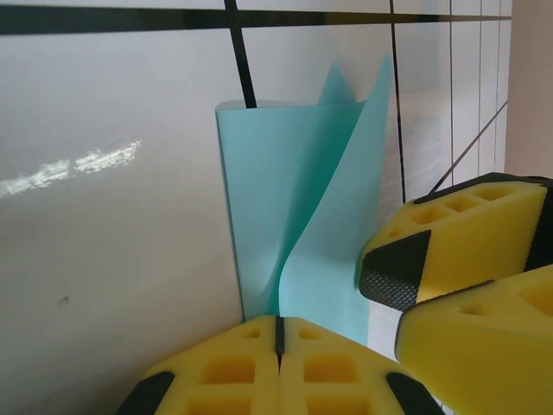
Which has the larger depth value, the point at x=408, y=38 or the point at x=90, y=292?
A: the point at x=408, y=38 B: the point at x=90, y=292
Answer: A
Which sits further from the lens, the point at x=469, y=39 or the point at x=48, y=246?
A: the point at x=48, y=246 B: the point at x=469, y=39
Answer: B
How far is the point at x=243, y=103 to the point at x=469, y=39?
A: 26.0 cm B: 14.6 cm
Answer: A
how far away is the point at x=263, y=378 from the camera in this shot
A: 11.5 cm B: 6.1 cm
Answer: B
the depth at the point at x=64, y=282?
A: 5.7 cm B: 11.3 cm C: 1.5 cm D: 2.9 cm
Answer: A
